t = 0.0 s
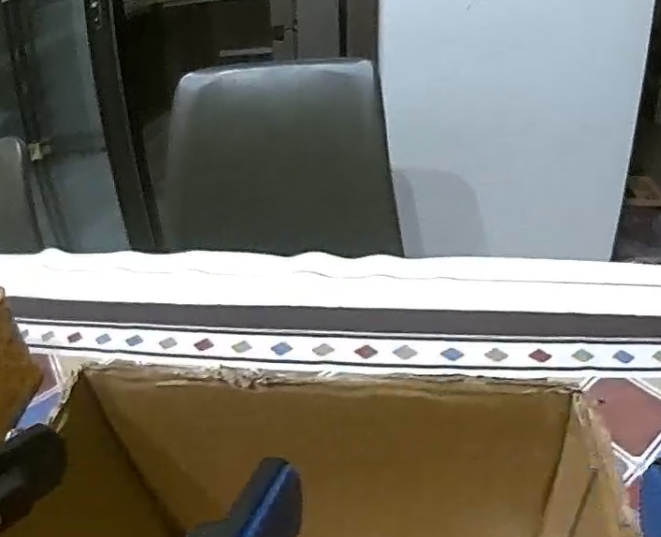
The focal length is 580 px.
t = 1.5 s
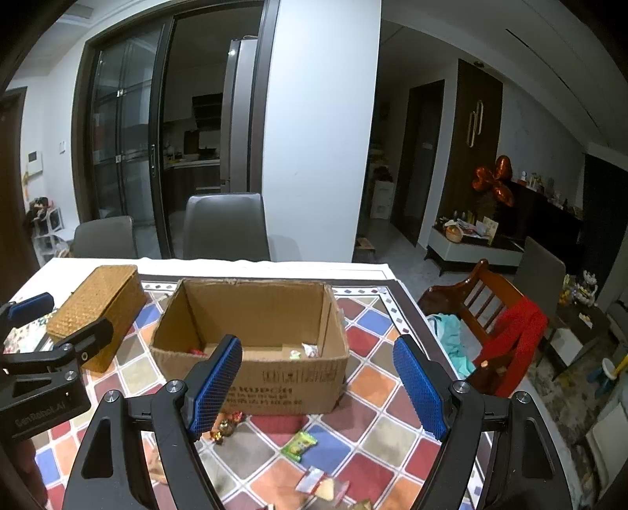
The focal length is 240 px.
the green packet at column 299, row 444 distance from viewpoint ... 26.6 cm
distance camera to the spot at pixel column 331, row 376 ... 25.7 cm
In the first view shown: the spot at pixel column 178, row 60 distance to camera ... 336.7 cm
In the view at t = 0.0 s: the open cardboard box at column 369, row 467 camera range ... 26.0 cm
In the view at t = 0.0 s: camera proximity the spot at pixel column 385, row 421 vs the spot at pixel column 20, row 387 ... the spot at pixel column 385, row 421
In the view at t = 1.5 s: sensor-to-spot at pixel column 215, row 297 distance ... 35.5 cm
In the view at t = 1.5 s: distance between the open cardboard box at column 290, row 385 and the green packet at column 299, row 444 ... 10.4 cm
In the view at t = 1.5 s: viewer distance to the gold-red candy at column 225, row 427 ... 26.8 cm
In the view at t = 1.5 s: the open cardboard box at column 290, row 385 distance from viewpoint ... 25.9 cm
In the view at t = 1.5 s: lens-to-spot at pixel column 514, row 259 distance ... 219.0 cm
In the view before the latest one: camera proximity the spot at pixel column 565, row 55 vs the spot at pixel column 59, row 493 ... the spot at pixel column 59, row 493
